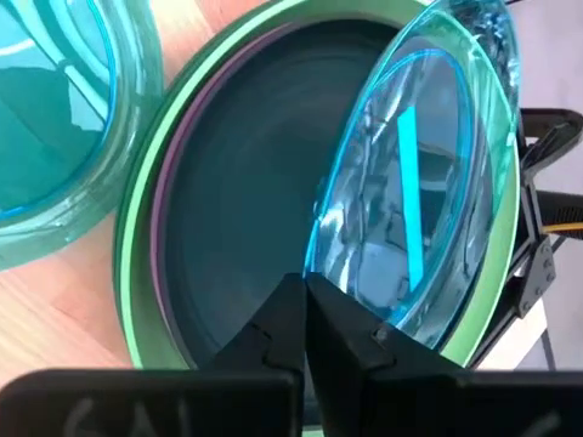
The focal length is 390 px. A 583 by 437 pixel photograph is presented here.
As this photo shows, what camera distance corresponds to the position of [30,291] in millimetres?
172

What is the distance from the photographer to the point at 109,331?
0.200 meters

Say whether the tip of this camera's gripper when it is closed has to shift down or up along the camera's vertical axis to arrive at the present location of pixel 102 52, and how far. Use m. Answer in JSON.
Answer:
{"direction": "up", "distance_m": 0.091}

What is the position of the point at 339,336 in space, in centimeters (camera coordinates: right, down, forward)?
(0.8, 2.1, 7.1)

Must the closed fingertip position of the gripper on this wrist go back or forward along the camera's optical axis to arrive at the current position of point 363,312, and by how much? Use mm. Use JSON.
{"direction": "back", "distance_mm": 29}

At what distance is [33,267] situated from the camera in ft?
0.555

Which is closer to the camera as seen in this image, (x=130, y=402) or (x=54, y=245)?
(x=130, y=402)

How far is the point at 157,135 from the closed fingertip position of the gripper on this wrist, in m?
0.077

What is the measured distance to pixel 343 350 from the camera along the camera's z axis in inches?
2.71

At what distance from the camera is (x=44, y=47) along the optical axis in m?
0.151

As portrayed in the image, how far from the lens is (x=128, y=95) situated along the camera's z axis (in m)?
0.173

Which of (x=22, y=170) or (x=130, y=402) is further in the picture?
(x=22, y=170)

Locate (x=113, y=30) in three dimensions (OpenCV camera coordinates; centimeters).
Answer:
(-7.7, -8.1, 16.3)

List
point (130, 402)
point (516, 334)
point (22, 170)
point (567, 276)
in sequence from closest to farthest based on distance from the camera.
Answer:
point (130, 402)
point (22, 170)
point (516, 334)
point (567, 276)

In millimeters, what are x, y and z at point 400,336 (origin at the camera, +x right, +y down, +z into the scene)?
(19, 21, 70)

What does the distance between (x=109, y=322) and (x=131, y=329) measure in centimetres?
6.9

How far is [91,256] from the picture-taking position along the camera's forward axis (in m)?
0.183

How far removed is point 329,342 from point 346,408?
0.041ft

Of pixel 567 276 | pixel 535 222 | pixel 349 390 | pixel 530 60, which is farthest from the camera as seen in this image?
pixel 567 276

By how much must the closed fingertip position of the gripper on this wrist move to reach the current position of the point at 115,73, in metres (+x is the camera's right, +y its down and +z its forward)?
(-0.081, -0.083, 0.058)

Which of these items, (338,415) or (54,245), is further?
(54,245)

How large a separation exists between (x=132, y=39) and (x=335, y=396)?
0.547ft

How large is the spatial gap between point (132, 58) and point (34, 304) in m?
0.122

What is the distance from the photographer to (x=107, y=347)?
200 mm

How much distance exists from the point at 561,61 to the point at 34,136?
9.068 feet

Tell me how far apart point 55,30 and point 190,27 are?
0.058m

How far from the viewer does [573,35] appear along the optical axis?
88.35 inches
